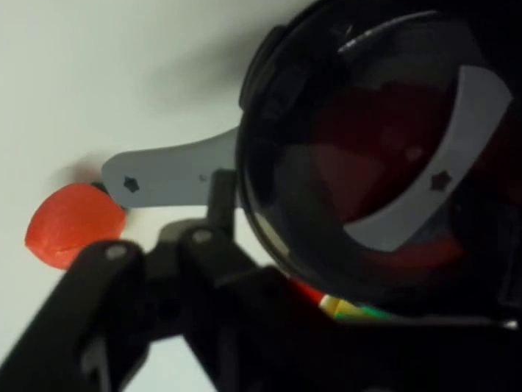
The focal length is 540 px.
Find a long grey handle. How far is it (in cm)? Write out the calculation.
Position in the image: (152, 177)
Endpoints: (167, 147), (180, 205)
Size in pixels = √((180 - 167)² + (205 - 147)²) = 59 px
Actual size ≈ 2.4 cm
Distance from the camera = focal length × actual size / size in pixels = 540 × 2.4 / 59 = 22.0 cm
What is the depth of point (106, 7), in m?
0.28
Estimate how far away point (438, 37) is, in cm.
14.5
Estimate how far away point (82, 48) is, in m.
0.30
